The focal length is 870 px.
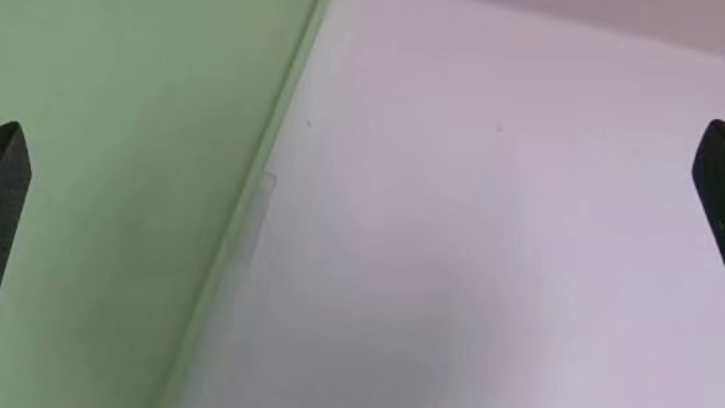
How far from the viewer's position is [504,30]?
0.303 meters

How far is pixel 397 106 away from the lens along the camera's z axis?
0.291 m

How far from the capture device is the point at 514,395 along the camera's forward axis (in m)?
0.254

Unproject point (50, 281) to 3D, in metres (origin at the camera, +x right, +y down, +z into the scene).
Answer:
(-0.097, 0.024, 0.263)

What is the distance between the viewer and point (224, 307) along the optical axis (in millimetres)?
262

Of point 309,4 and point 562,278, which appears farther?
point 309,4

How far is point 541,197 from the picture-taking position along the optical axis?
0.279 metres

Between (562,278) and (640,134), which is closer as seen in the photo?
(562,278)

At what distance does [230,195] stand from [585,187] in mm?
112

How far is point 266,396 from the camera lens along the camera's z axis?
0.252 m

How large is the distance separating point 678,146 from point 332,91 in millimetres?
113

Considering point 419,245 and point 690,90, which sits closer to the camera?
point 419,245

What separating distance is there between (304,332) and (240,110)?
3.09 inches

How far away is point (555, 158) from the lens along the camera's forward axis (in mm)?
284

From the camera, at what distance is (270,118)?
285 millimetres

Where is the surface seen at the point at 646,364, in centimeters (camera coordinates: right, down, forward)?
(8.1, 4.6, 25.8)

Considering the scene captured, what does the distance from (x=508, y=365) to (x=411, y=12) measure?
0.414 feet

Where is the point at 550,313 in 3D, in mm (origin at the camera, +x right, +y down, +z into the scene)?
(55, 32, 263)

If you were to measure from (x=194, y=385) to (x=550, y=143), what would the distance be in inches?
5.34

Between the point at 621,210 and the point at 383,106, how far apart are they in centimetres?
8.2

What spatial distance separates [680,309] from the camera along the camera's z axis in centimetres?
26.5
